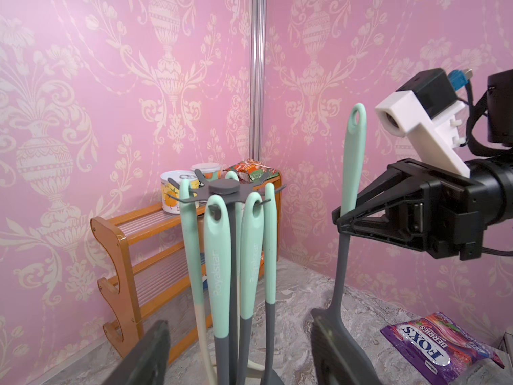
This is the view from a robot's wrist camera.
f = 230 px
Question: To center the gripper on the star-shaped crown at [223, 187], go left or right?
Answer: left

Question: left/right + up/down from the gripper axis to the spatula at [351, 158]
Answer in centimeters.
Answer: 10.3 right, 2.4 up

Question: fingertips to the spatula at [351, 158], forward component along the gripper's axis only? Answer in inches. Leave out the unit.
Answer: 5.7

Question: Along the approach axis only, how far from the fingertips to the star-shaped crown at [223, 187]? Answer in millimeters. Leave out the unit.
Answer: 104

